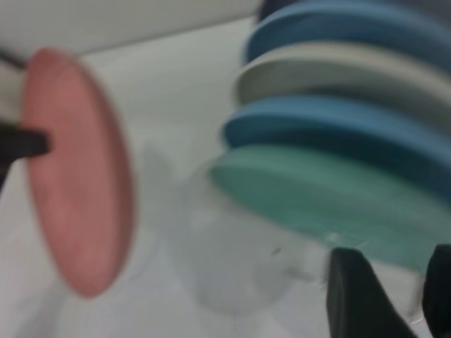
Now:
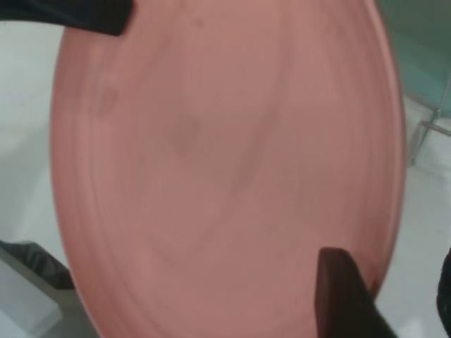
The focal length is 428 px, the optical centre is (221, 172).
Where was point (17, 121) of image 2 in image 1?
[53, 303]
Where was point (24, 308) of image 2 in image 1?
out of view
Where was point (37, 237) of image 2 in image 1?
out of view
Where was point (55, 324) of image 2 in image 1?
out of view
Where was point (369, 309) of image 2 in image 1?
on the gripper
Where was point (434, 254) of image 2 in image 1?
out of view
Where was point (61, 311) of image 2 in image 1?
out of view
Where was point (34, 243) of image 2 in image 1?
out of view
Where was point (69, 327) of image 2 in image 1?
out of view
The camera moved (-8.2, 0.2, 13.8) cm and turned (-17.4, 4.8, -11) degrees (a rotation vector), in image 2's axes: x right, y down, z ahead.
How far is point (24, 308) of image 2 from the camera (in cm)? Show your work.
Same point in image 1: out of view, so can't triangulate
Estimated depth ≈ 101.9 cm
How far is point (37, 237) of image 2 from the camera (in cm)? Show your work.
Same point in image 1: out of view, so can't triangulate
Estimated depth ≈ 45.7 cm
